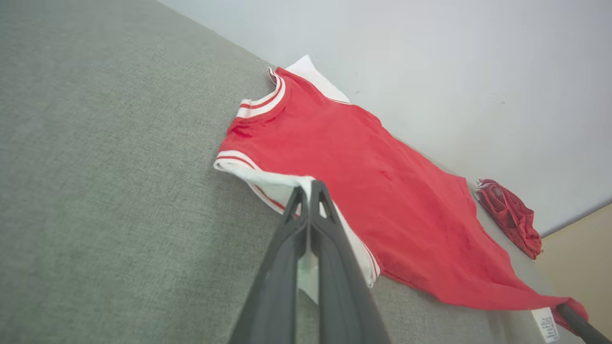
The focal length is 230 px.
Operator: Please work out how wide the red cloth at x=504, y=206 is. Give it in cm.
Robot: Somewhere near 6.9 cm.
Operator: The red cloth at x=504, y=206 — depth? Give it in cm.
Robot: That's 47.8 cm.
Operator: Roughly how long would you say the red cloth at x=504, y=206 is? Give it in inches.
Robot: Best guess, 7.3 in.
